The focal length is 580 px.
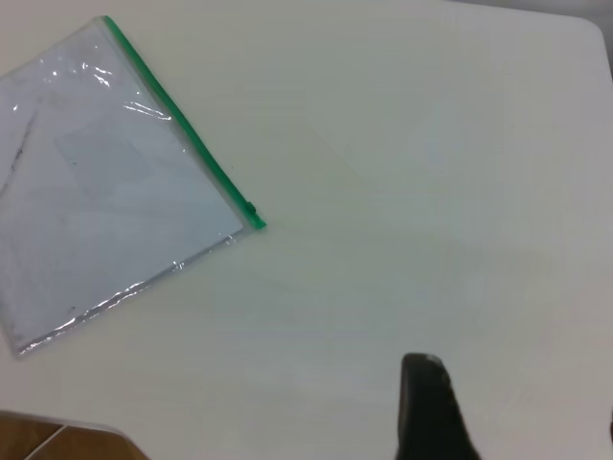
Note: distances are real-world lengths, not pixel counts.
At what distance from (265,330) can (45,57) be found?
41.8cm

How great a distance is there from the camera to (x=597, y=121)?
638mm

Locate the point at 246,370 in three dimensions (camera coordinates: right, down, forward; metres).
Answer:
(-0.045, 0.110, 0.476)

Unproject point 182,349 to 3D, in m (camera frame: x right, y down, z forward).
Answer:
(-0.098, 0.095, 0.484)

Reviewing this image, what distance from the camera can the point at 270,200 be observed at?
56.8 centimetres

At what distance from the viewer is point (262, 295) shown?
0.512 meters

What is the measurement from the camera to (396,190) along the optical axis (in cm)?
57.9

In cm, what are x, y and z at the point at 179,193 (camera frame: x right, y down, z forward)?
(-11.9, -4.1, 56.9)

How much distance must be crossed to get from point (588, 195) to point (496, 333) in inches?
7.52

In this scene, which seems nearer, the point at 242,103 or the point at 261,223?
the point at 261,223

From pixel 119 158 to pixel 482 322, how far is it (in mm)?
381

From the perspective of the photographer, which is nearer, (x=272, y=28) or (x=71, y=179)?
(x=71, y=179)

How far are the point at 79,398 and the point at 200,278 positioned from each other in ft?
0.446

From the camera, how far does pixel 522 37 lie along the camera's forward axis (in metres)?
0.709

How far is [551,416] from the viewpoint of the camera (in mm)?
463

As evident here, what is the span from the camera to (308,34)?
701mm

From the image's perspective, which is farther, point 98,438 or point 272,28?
point 272,28

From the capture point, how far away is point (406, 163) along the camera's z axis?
1.965ft

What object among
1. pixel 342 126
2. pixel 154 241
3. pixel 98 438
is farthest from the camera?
pixel 342 126

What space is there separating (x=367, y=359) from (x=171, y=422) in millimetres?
163

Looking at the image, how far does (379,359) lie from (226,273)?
15.4 centimetres

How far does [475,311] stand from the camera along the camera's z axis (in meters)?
0.511

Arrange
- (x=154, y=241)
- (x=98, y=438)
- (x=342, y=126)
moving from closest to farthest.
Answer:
(x=98, y=438) < (x=154, y=241) < (x=342, y=126)
